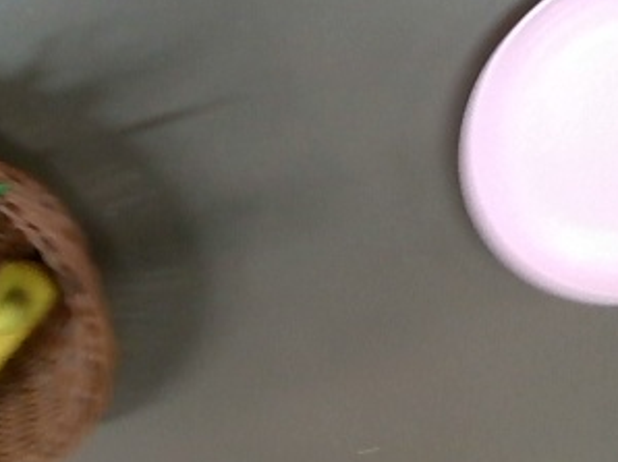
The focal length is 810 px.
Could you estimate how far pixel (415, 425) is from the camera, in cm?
53.8
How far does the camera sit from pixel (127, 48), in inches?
17.2
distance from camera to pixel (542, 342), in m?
0.502
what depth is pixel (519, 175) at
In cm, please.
44.2
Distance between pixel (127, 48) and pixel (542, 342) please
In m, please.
0.305
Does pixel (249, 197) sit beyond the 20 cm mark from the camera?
Yes
